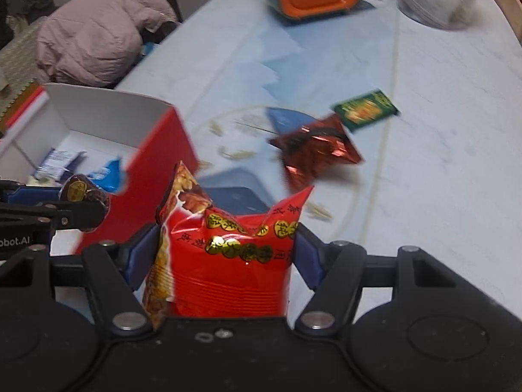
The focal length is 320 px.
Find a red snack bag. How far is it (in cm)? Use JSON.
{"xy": [232, 261], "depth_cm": 11.6}
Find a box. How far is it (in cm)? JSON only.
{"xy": [163, 145], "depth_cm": 33.2}
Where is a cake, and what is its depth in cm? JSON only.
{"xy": [84, 190], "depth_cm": 21.3}
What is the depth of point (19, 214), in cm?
14.3
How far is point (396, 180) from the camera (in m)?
0.341
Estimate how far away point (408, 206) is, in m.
0.316
